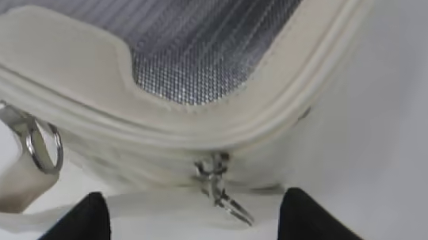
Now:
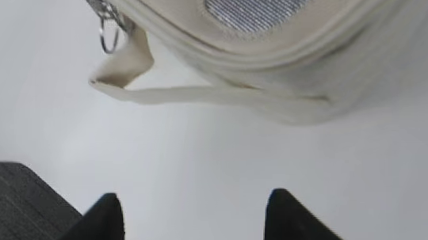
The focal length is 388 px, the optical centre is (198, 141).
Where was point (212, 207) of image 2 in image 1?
out of view
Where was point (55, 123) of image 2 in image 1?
out of view
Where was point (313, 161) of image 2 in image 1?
out of view
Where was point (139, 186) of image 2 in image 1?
out of view
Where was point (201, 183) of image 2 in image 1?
out of view
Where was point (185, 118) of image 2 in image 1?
hidden
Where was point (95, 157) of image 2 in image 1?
out of view
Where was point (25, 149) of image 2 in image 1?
out of view
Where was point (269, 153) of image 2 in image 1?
out of view
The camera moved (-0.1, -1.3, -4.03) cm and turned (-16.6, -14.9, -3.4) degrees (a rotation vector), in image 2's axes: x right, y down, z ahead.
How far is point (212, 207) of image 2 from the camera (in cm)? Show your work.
Same point in image 1: out of view, so can't triangulate
Depth ≈ 26.2 cm
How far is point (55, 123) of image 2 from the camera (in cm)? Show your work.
Same point in image 1: out of view, so can't triangulate
Depth ≈ 33.2 cm
